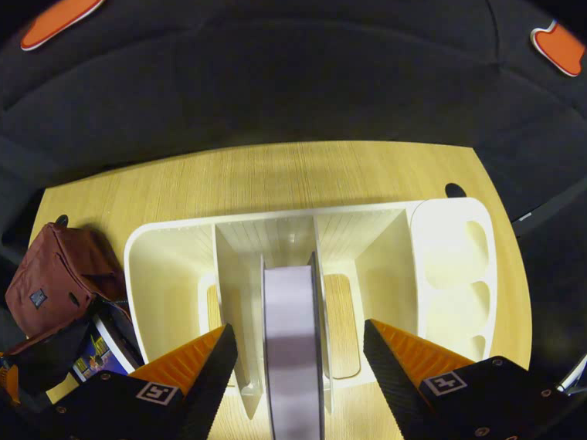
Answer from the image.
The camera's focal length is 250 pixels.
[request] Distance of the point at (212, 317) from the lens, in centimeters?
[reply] ~31.7 centimeters.
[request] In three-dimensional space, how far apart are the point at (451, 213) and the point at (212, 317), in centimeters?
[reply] ~33.8 centimeters.
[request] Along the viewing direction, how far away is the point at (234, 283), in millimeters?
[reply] ~225 millimeters.
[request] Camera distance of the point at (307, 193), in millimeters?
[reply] ~417 millimeters.
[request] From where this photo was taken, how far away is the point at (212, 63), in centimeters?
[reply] ~21.0 centimeters.
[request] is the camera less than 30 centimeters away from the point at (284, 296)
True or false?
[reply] True.
